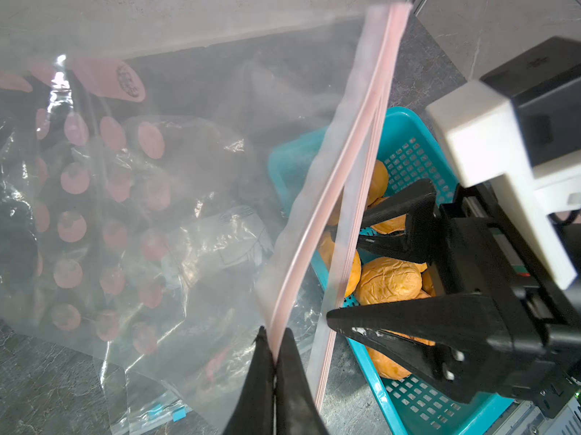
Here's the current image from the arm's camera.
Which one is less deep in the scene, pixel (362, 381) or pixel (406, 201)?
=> pixel (406, 201)
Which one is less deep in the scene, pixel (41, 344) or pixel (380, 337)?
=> pixel (380, 337)
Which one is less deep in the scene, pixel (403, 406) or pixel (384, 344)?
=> pixel (384, 344)
